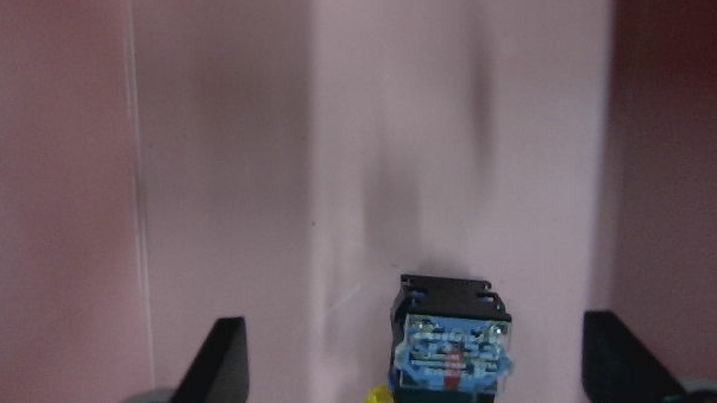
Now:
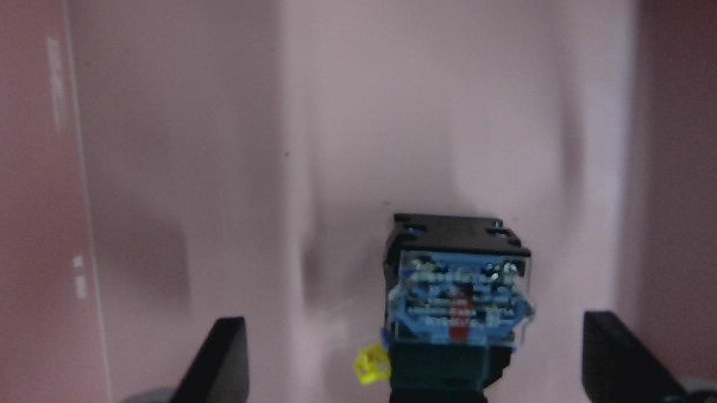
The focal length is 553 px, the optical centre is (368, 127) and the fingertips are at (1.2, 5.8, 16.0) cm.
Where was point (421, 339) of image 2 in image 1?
[421, 386]
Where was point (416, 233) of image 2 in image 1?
[420, 298]
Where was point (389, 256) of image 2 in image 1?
[396, 315]
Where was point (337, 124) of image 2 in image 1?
[355, 200]
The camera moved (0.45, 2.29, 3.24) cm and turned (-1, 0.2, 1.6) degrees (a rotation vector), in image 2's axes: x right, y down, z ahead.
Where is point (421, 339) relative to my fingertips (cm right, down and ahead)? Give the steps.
In image 1: (421, 386)
Lens distortion: small
Corrected for the turn = (421, 386) rotated by (1, -0.2, -1.6) degrees = (426, 373)
Disparity in y = 373 - 339 = 34 px
Pixels from centre = 373 - 127 = 246 px
Depth = (focal length × move down - pixels from centre × move ahead) / disparity = (553 × 2.29 - 246 × 3.24) / 34 = (1266.37 - 797.04) / 34 = 469.33 / 34 = 13.8 cm
Right of the camera = (x - centre x) × depth / focal length = (421 - 368) × 13.8 / 553 = 1.3 cm
Down from the camera = (y - centre y) × depth / focal length = (339 - 127) × 13.8 / 553 = 5.3 cm
From the fingertips = (right, down, depth) - fingertips = (1.3, 5.3, 13.8) - (1.2, 5.8, 16.0) = (0.1, -0.5, -2.2) cm
Would closing now pinch that exact spot? yes
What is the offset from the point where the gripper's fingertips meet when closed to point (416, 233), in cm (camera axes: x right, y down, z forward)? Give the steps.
In image 1: (420, 298)
Lens distortion: small
Corrected for the turn = (420, 298) rotated by (1, -0.2, -1.6) degrees = (422, 286)
Disparity in y = 286 - 233 = 53 px
Pixels from centre = 286 - 127 = 159 px
Depth = (focal length × move down - pixels from centre × move ahead) / disparity = (553 × 2.29 - 159 × 3.24) / 53 = (1266.37 - 515.16) / 53 = 751.21 / 53 = 14.2 cm
Right of the camera = (x - centre x) × depth / focal length = (416 - 368) × 14.2 / 553 = 1.2 cm
Down from the camera = (y - centre y) × depth / focal length = (233 - 127) × 14.2 / 553 = 2.7 cm
From the fingertips = (right, down, depth) - fingertips = (1.2, 2.7, 14.2) - (1.2, 5.8, 16.0) = (0.0, -3.1, -1.8) cm
Would closing now pinch that exact spot? no
